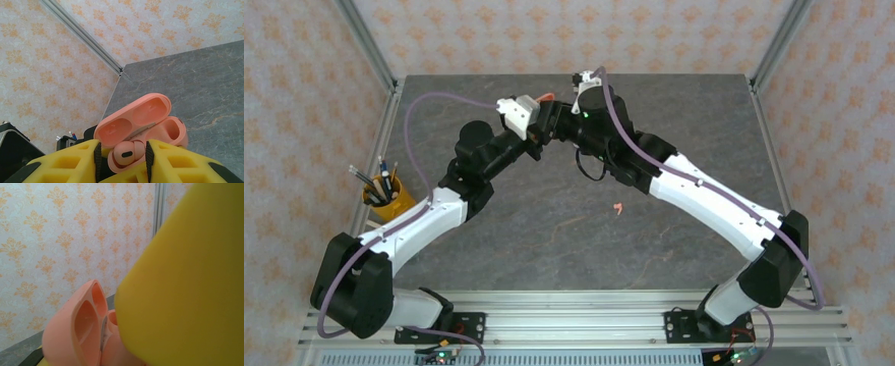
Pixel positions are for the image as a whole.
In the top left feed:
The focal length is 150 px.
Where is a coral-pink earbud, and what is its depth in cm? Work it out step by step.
Pixel: (128, 153)
Edge pixels: (129, 141), (129, 164)
Size in pixels = 164 - 141 = 23 px
Physical size ≈ 1.5 cm
Distance from the camera = focal length · physical size / size in pixels = 150 · 1.5 / 23 = 9.8 cm
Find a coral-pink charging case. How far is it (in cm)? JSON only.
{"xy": [137, 121], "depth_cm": 11.0}
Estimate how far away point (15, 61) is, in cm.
52.1
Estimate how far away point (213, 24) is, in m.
0.453
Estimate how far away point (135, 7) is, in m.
0.502
